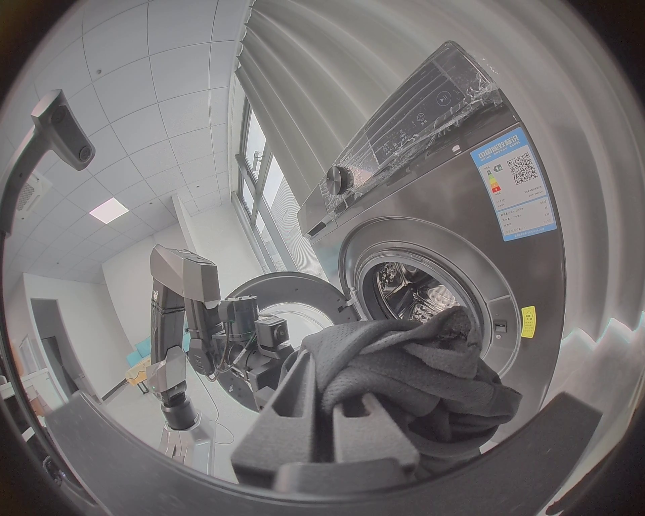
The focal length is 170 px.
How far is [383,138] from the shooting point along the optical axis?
0.215 metres

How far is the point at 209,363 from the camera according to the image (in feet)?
0.698

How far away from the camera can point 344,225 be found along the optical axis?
38.9 cm

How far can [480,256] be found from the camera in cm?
17.9

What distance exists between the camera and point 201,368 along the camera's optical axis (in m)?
0.211

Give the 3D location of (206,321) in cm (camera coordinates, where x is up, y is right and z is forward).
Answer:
(-10.3, -18.8, 23.9)

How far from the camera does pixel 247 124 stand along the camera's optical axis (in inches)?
79.12

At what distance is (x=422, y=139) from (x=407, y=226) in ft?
0.439

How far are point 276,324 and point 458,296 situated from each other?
271 mm

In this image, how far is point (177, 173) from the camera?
85.31 inches

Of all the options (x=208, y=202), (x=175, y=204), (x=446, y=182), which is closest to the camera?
(x=446, y=182)

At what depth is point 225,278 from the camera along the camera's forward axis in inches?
139.26

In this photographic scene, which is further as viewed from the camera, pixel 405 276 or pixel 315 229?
pixel 405 276

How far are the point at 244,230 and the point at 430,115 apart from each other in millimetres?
4238

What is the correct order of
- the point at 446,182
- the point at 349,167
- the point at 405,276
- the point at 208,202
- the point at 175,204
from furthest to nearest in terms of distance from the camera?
1. the point at 208,202
2. the point at 175,204
3. the point at 405,276
4. the point at 349,167
5. the point at 446,182

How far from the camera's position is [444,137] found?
150 mm

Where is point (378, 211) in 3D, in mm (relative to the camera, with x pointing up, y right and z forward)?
(82, 97, 293)

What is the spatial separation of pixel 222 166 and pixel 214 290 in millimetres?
3430

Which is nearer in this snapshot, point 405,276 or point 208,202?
point 405,276

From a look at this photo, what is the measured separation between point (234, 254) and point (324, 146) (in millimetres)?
3553

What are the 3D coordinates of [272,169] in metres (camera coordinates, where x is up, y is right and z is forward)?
(1.167, -0.663, 2.094)

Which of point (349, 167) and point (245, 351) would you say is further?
point (349, 167)

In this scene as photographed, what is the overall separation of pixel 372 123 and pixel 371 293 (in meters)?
0.409
